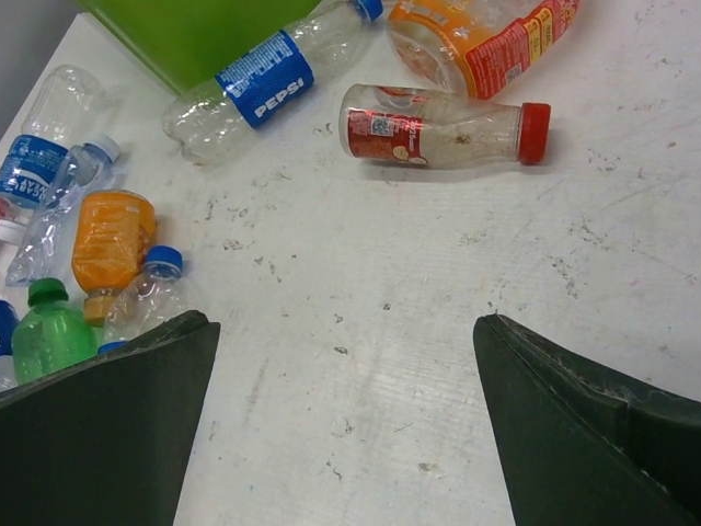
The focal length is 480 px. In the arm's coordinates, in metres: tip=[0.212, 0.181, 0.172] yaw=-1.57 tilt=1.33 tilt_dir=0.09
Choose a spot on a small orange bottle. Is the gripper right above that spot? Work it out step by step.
Small orange bottle: at (115, 235)
Where the gripper would land: (449, 403)
Error right in the image ≈ -0.265 m
Error up in the image ≈ 0.150 m
Image right, in the arm's axes = (cos(yaw), sin(yaw)) = (cos(-1.57), sin(-1.57)) = (0.001, -1.000)
Image up, in the arm's axes = (-sin(yaw), cos(yaw)) = (1.000, 0.001)
Move = error right * image right + error up * image up = -0.265 * (0.001, -1.000) + 0.150 * (1.000, 0.001) = (0.150, 0.265) m
Target = tip + move = (0.212, 0.181) + (0.150, 0.265) = (0.362, 0.446) m
Length of the move = sqrt(0.150^2 + 0.265^2) = 0.305 m
Lined up (within 0.02 m)? 0.305 >= 0.02, so no
